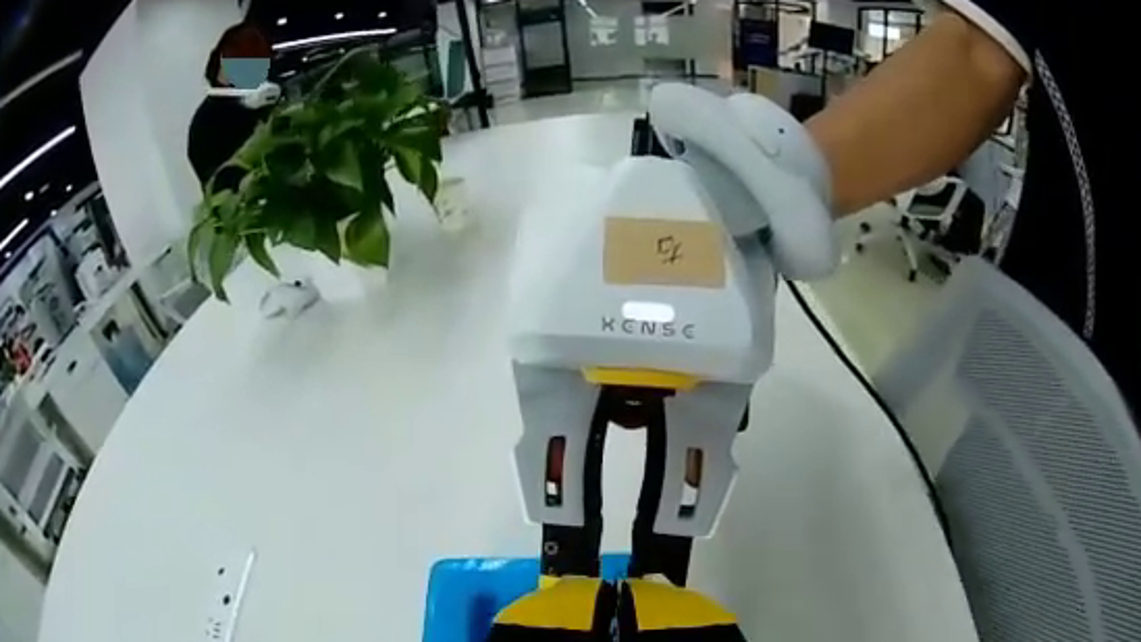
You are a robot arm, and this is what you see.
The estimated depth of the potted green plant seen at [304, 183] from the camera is 37.0 centimeters.
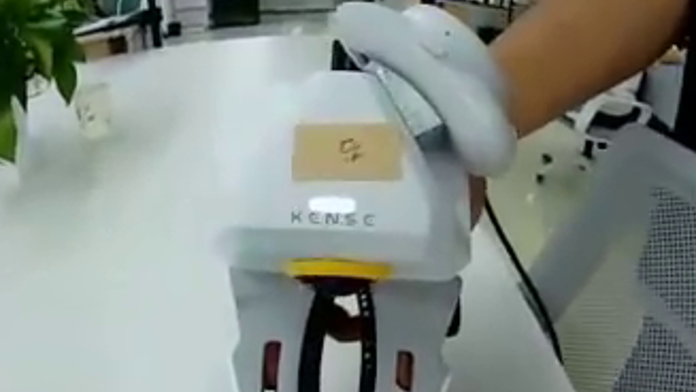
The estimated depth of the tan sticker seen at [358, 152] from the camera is 10.0 centimeters.
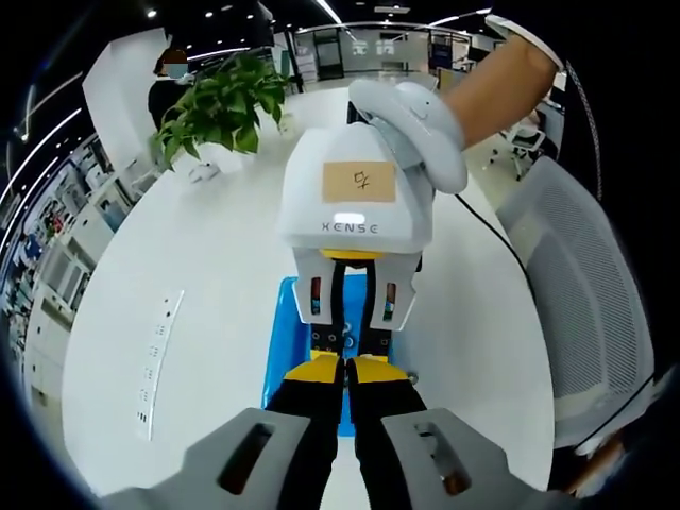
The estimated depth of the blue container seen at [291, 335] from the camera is 24.7 centimeters.
